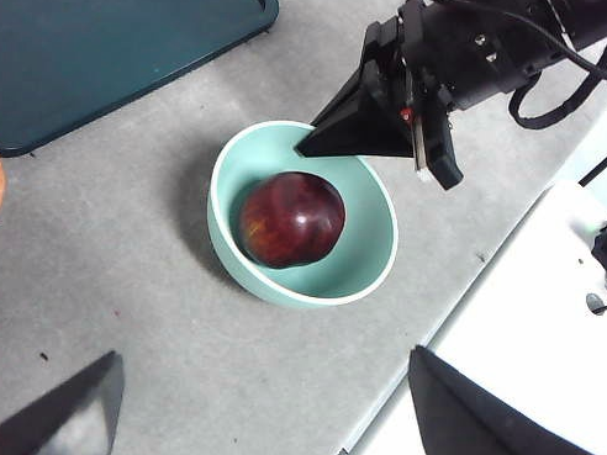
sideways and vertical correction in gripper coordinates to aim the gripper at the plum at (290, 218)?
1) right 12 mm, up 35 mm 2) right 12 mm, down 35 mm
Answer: 2
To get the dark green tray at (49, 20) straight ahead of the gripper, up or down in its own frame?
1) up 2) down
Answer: 1
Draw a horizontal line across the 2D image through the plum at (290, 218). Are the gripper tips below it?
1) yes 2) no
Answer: 1
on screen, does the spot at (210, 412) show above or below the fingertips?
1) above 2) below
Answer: 2
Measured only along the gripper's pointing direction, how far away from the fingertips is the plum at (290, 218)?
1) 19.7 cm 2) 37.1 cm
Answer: 1
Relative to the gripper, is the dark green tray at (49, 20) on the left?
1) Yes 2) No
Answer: 1
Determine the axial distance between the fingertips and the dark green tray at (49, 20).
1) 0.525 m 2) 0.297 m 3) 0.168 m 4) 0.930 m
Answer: 2
